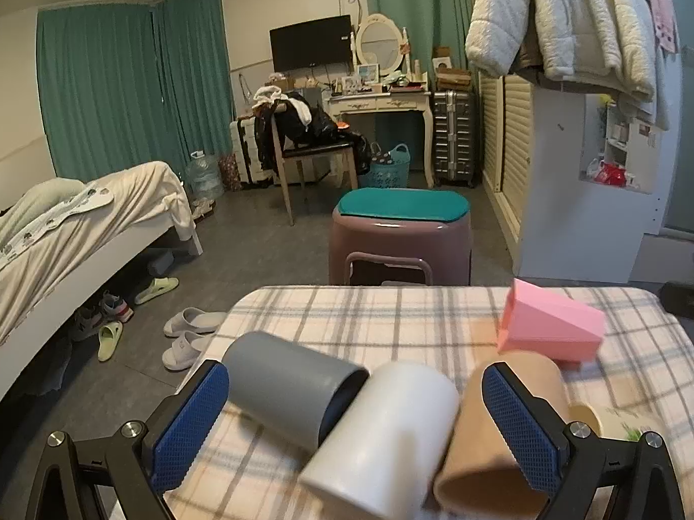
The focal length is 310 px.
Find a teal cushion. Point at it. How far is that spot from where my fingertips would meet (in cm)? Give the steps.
Where the fingertips would meet: pixel (353, 356), depth: about 13.1 cm
Teal cushion: pixel (404, 205), depth: about 69.8 cm
Forward = object depth - fingertip depth = 69.8 - 13.1 = 56.7 cm
Right of the fingertips: about 11.5 cm
Down from the fingertips: about -19.7 cm
Distance = sqrt(forward^2 + right^2 + down^2) = sqrt(56.7^2 + 11.5^2 + (-19.7)^2) = 61.1 cm
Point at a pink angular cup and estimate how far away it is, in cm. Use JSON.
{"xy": [550, 327], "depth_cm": 21.9}
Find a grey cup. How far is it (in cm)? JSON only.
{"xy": [285, 397], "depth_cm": 18.3}
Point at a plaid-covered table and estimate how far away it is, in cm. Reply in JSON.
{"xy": [366, 319], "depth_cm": 32.6}
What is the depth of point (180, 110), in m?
2.73
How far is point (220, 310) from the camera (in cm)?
120.0
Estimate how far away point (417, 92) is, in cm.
182.5
